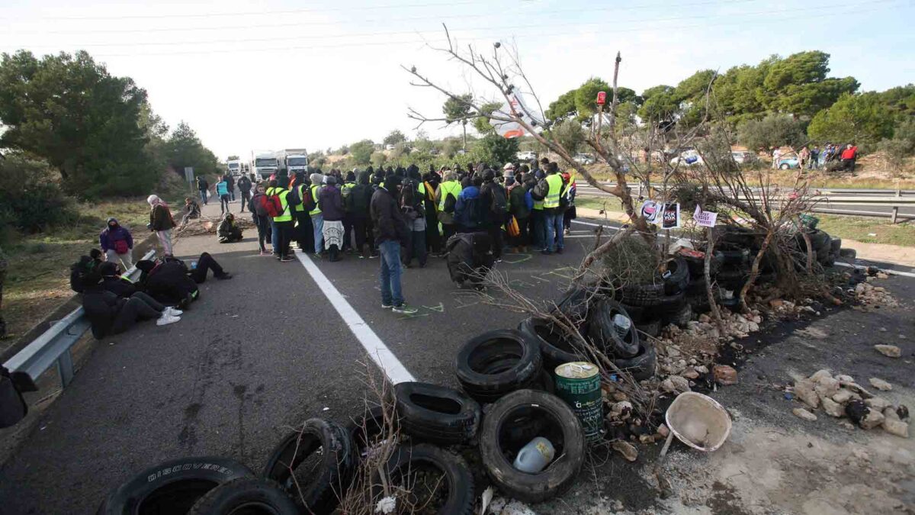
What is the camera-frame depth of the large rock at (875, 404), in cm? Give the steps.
Edge pixels: (864, 399), (889, 407)
Actual size across the view ≈ 21.1 cm
Apparent size = √((889 − 864)² + (407 − 399)²) = 26 px
Focal length ≈ 460 px
Depth = focal length × actual size ÷ apparent size = 460 × 21.1 ÷ 26 = 373.3 cm
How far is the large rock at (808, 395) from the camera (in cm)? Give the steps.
Edge pixels: (800, 379), (812, 408)
Actual size across the view ≈ 26.8 cm
Apparent size = √((812 − 800)² + (408 − 379)²) = 31 px
Depth = focal length × actual size ÷ apparent size = 460 × 26.8 ÷ 31 = 397.7 cm
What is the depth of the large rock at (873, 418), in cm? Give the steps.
Edge pixels: (863, 428), (880, 412)
Actual size across the view ≈ 18.1 cm
Apparent size = √((880 − 863)² + (428 − 412)²) = 23 px
Depth = focal length × actual size ÷ apparent size = 460 × 18.1 ÷ 23 = 362.0 cm
